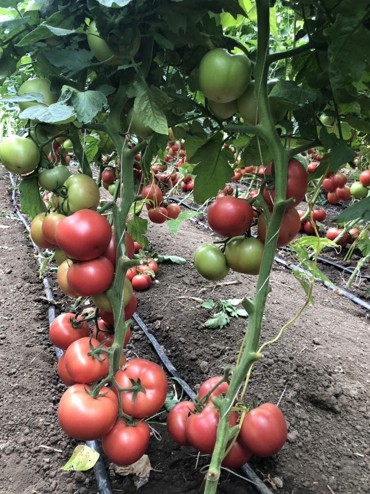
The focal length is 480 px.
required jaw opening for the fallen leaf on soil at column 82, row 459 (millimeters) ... 42
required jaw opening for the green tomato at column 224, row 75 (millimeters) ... 77
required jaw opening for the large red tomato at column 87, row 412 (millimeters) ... 86
